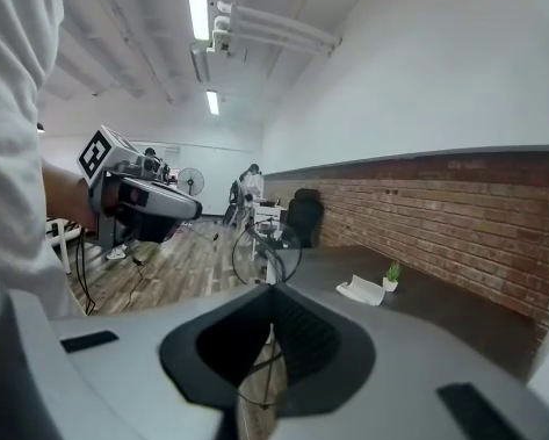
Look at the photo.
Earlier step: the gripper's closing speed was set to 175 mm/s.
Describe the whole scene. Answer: A gripper is in the foreground of a large room with a wood-look floor, white upper walls and brick along the right side. A dark table holds a small green plant in a white pot and a white piece of paper or cloth, with a bicycle beyond it. On the left, a person in white holds a device with a black-and-white marker on it, and a fan stands farther back.
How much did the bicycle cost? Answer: I can't tell the bicycle's price from a photo.
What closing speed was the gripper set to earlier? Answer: 175 mm/s.
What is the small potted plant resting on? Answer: A dark tabletop.
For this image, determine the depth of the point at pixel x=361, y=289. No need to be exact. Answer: 0.7m.
